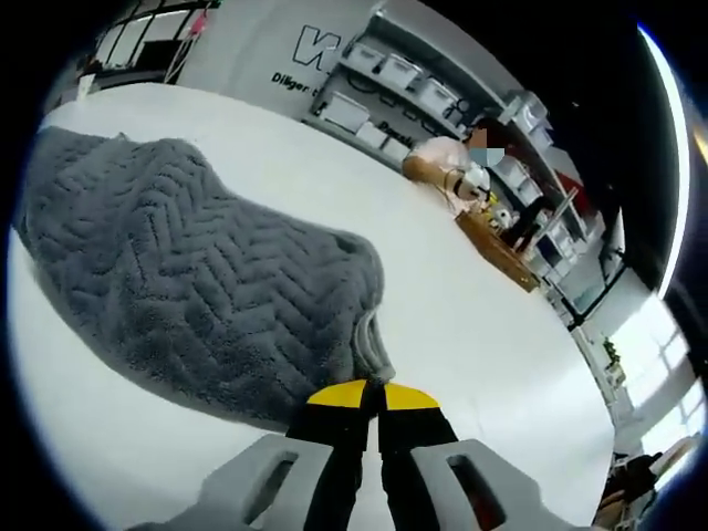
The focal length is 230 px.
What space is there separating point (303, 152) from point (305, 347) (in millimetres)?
440

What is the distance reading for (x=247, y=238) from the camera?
5.49 inches

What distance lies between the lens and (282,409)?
8.9 cm

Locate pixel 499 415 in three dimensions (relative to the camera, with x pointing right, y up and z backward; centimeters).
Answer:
(13.0, -13.6, -17.0)

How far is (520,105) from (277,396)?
271.8 cm

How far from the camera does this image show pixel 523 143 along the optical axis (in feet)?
6.081

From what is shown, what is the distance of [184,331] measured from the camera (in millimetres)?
79

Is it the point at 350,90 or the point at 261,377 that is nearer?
the point at 261,377

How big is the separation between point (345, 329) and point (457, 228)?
0.693m

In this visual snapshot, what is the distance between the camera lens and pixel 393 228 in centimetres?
35.6

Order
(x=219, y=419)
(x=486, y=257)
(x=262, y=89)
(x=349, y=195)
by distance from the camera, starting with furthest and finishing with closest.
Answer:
1. (x=262, y=89)
2. (x=486, y=257)
3. (x=349, y=195)
4. (x=219, y=419)

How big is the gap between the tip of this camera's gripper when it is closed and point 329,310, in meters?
0.048

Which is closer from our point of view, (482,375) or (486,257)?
(482,375)

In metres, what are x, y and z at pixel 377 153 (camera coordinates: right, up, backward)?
(0.104, 1.057, -1.831)

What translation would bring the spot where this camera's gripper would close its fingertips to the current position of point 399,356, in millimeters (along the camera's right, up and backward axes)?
(14, -5, -38)

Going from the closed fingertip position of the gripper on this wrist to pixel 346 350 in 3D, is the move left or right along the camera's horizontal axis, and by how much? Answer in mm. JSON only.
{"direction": "left", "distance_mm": 21}

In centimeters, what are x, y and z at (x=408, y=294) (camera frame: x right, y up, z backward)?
(4.4, -2.0, -23.8)

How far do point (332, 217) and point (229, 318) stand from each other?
0.196 metres

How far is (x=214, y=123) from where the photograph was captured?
317 millimetres

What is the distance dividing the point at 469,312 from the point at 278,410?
272 millimetres

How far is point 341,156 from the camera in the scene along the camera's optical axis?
57.1 centimetres

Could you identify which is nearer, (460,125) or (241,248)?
(241,248)

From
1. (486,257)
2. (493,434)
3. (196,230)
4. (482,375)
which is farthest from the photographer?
(486,257)

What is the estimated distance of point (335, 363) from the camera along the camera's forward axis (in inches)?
4.35

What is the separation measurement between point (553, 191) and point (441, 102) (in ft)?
7.164

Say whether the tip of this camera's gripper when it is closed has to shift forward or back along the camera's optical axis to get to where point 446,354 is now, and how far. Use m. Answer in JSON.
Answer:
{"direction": "forward", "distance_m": 0.070}

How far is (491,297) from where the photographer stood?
0.401 m
